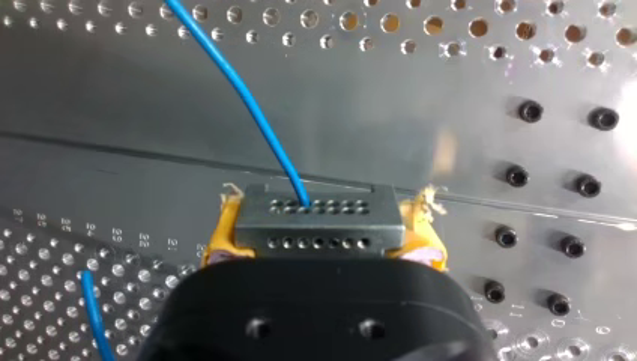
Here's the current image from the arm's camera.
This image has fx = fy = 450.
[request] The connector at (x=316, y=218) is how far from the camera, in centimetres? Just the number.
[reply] 11.5
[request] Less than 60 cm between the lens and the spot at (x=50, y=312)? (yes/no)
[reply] Yes
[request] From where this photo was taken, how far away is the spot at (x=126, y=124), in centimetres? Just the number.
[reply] 26.7
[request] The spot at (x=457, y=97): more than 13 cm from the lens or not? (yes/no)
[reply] Yes
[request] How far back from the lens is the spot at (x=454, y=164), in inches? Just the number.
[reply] 8.7
